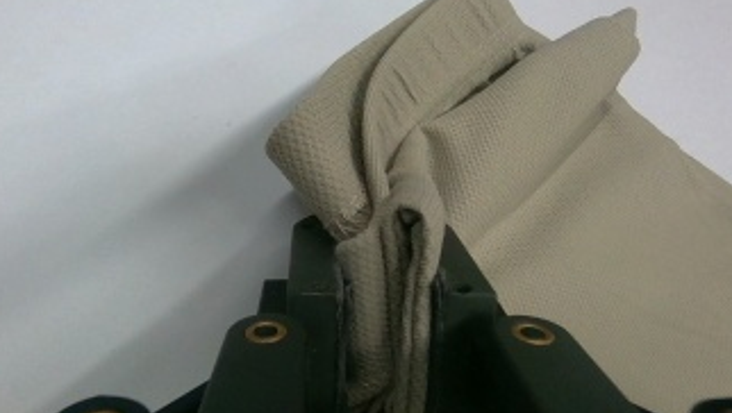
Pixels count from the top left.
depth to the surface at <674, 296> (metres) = 0.133
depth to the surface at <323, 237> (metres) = 0.095
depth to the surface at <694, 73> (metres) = 0.224
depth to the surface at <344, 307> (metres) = 0.082
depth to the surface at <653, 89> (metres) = 0.209
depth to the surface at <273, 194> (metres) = 0.137
